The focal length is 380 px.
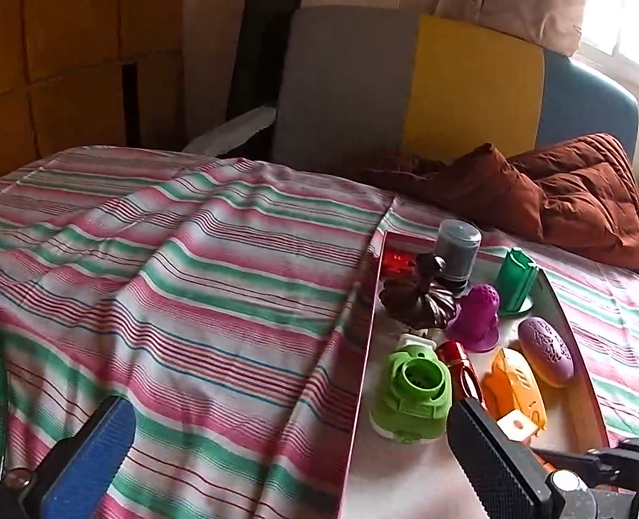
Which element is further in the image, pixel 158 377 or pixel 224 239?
pixel 224 239

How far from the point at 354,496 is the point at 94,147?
2.622 feet

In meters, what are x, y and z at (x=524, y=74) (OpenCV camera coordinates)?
(0.592, -0.536, 0.863)

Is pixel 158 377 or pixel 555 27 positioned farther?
pixel 555 27

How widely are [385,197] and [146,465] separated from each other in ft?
1.50

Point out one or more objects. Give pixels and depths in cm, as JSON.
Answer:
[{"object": "striped bed", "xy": [172, 289], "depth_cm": 32.8}]

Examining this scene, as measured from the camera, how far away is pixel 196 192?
19.42 inches

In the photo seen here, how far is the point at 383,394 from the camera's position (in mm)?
213

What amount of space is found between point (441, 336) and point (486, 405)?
75 mm

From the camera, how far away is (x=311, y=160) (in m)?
1.10

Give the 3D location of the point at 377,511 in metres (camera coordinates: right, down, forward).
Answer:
(0.036, 0.141, 0.175)

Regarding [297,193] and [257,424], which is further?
[297,193]

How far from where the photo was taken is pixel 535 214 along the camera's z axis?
18.80 inches

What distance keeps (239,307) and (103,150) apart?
0.58 meters

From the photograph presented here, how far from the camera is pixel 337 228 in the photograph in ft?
1.46

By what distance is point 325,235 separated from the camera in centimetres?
43.1

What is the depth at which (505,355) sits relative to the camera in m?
0.26

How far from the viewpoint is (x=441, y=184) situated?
1.667ft
